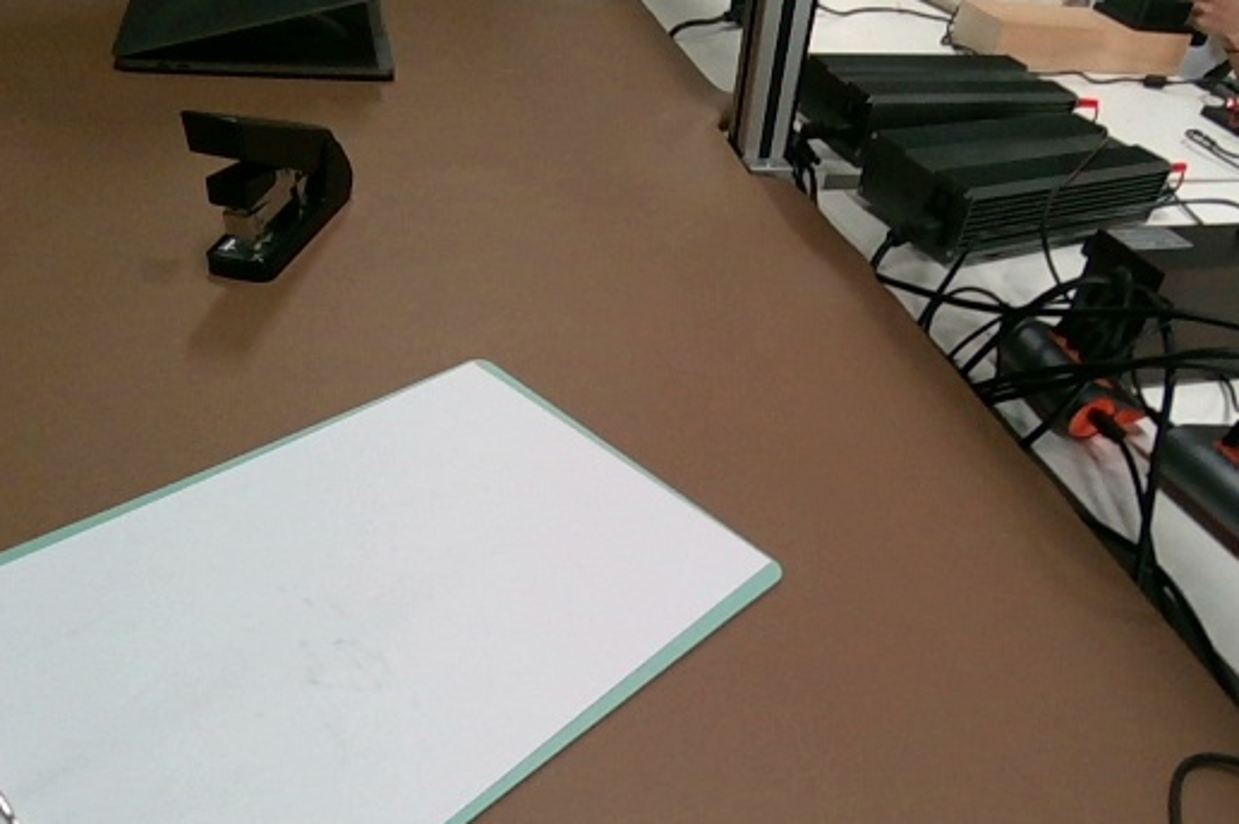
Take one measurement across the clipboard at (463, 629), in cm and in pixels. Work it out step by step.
Physical size ≈ 28.5 cm
Endpoints: (19, 811), (720, 525)
Size in pixels = √((720 - 19)² + (811 - 525)²) = 757 px
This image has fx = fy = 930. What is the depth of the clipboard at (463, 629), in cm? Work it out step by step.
Depth = focal length · physical size / size in pixels = 930 · 28.5 / 757 = 35.0 cm
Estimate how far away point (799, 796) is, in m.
0.344
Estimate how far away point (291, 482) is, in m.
0.423
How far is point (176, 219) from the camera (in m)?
0.582
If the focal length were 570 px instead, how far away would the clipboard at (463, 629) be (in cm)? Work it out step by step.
Depth = focal length · physical size / size in pixels = 570 · 28.5 / 757 = 21.5 cm
